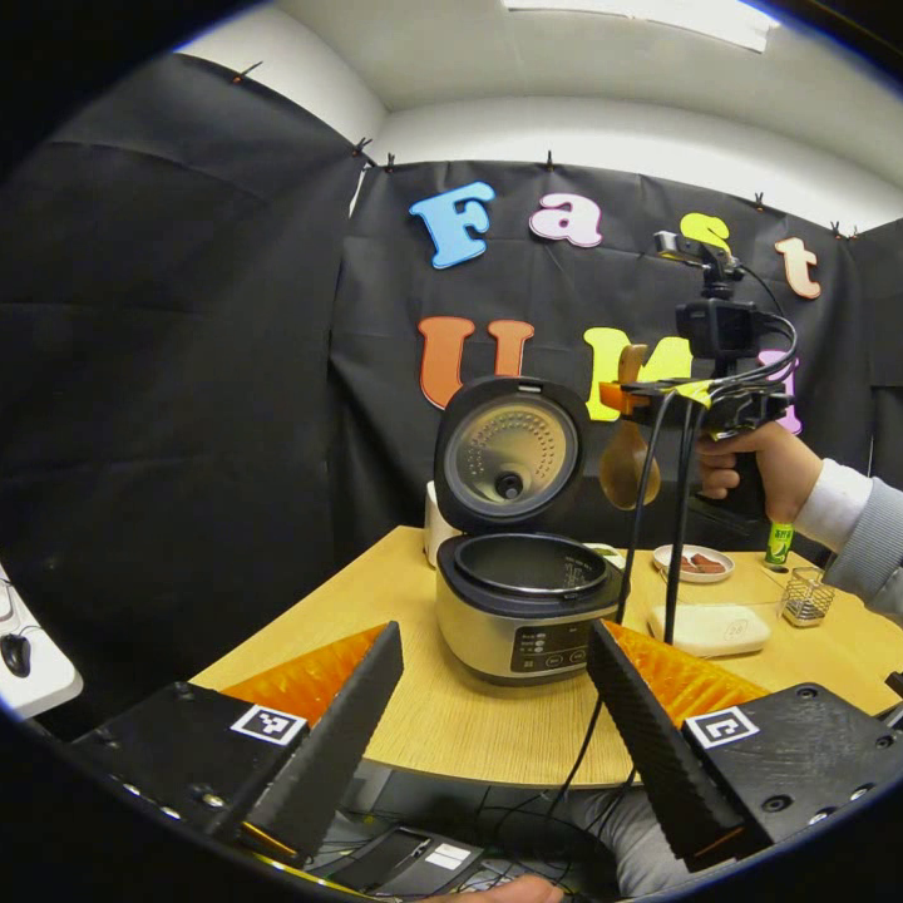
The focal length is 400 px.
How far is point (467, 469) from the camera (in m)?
0.556
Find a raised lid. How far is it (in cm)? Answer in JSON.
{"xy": [508, 455], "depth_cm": 57.3}
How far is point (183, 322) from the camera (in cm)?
57.2
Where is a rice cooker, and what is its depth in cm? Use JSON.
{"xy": [522, 602], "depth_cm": 38.9}
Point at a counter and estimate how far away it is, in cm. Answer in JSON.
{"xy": [414, 715], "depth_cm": 32.8}
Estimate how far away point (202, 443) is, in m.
0.672
